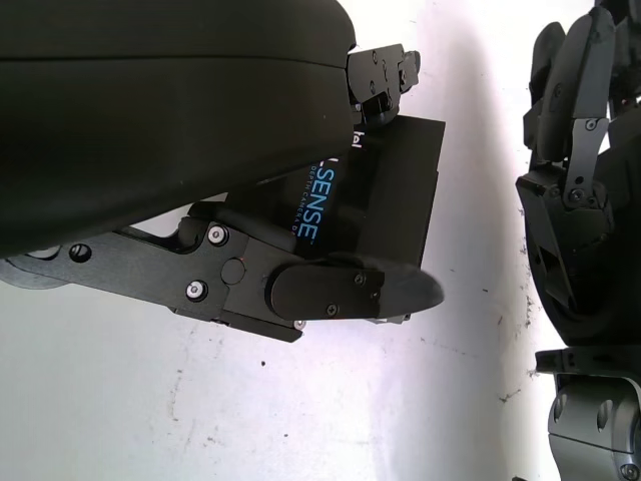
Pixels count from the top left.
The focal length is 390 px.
The spot at pixel [511, 56] or the spot at pixel [253, 404]: which one is nearer the camera? Tell me briefly.
=> It's the spot at pixel [253, 404].
Estimate depth: the spot at pixel [491, 291]. (Unit: mm) Tell me briefly.
=> 272 millimeters from the camera.
For my depth test, please say which of the spot at pixel [516, 30] and the spot at pixel [300, 448] is the farther object. Tell me briefly.
=> My answer is the spot at pixel [516, 30].
Let me know whether the spot at pixel [462, 136] is farther from the camera than 200 millimeters.
=> Yes
For this image, determine the depth of the spot at pixel [421, 18]. (Unit: mm) Tell me briefly.
=> Its depth is about 323 millimeters.
